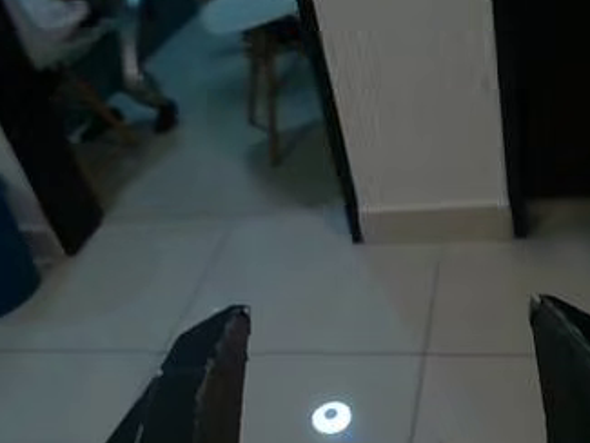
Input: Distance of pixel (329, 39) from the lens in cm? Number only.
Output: 131.6
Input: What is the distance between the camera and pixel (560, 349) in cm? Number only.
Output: 9.6
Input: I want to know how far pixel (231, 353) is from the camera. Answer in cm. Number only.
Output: 10.2
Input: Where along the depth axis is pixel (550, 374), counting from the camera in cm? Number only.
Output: 9.8
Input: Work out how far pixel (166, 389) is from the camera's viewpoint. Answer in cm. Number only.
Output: 8.5
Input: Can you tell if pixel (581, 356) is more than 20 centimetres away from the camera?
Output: no
